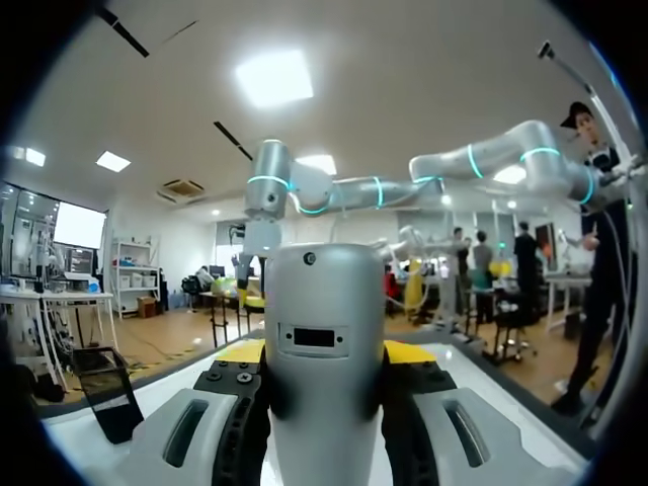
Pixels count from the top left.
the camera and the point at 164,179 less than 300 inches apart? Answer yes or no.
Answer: yes
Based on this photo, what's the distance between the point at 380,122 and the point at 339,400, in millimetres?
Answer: I'd say 2687 millimetres.
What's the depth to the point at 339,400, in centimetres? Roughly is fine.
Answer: Close to 7 centimetres.
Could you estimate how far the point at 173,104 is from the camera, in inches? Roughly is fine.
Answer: Looks like 56 inches.
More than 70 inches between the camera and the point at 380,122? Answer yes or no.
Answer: yes
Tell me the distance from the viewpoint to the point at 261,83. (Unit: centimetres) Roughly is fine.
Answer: It's 139 centimetres away.
